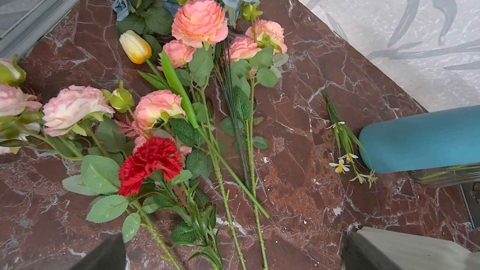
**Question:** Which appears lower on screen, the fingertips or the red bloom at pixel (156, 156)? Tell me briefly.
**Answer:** In the picture, the fingertips appear lower than the red bloom at pixel (156, 156).

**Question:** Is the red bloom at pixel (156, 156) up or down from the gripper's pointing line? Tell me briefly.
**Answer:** It's down.

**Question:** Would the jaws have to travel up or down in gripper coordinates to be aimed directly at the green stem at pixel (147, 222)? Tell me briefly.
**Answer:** Shift down.

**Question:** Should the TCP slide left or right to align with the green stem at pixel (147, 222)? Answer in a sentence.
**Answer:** Horizontally, the green stem at pixel (147, 222) is offset from the gripper to the left.

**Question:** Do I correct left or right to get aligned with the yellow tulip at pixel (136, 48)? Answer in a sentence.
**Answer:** The yellow tulip at pixel (136, 48) lies to the gripper's left.

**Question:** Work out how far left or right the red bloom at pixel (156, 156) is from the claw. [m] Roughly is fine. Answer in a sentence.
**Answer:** The left-right offset of the red bloom at pixel (156, 156) with respect to the end effector is 0.08 m to the left.

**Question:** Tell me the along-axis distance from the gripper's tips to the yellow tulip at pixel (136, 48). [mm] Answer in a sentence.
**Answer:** Looking down the gripper's axis, the fingertips are behind the yellow tulip at pixel (136, 48) by 255 mm.

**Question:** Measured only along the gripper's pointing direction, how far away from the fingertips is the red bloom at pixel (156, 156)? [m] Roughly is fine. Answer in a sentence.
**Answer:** Measured along the approach axis, the fingertips are short of the red bloom at pixel (156, 156) by 0.13 m.

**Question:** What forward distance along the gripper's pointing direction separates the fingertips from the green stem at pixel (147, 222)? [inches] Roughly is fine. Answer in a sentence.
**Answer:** The fingertips would draw even with the green stem at pixel (147, 222) after a forward move of 5 in.

